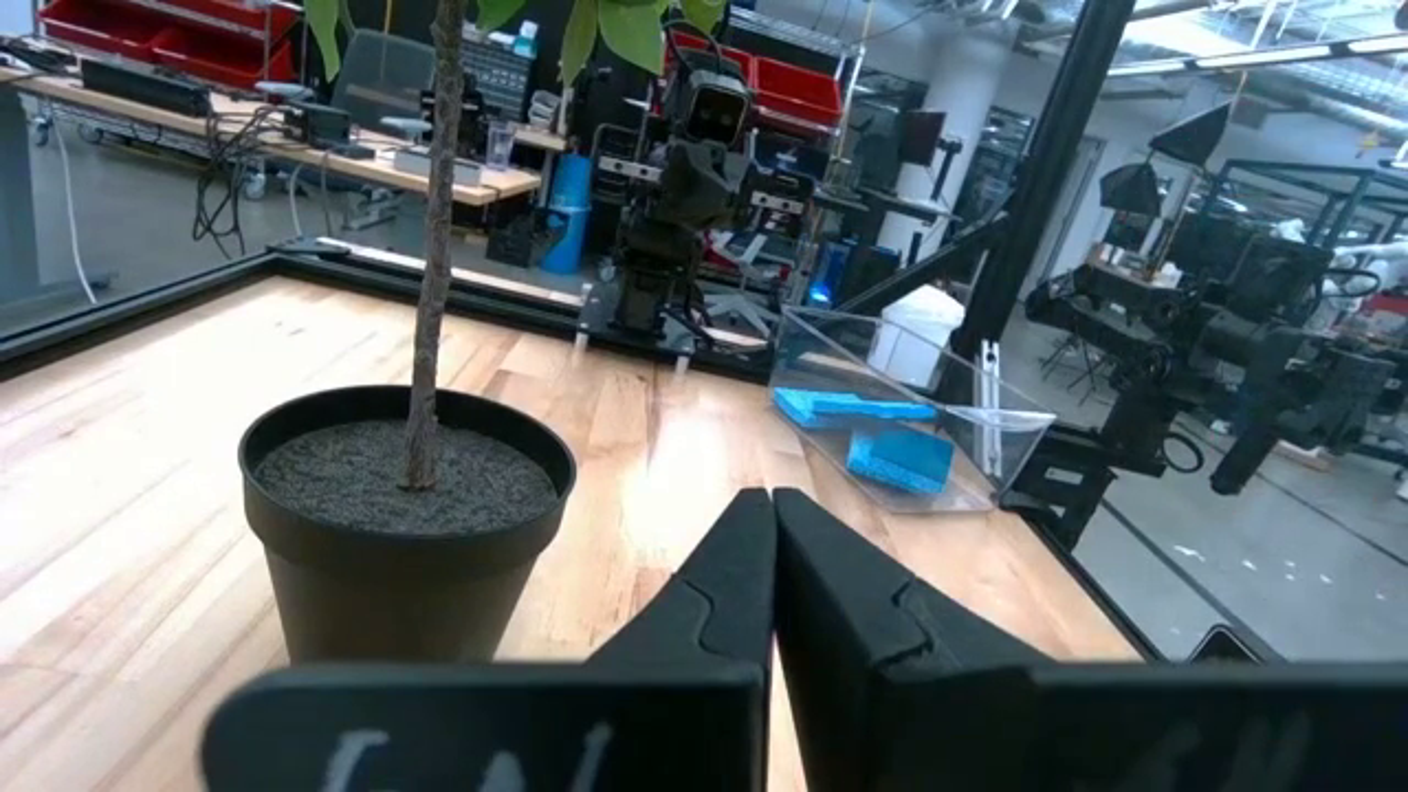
I need the length of the blue sponge at pixel (903, 458). I need it in cm.

8.4 centimeters

From the camera's point of view, which is nearer: the plant pot or the blue sponge at pixel (903, 458)?

the plant pot

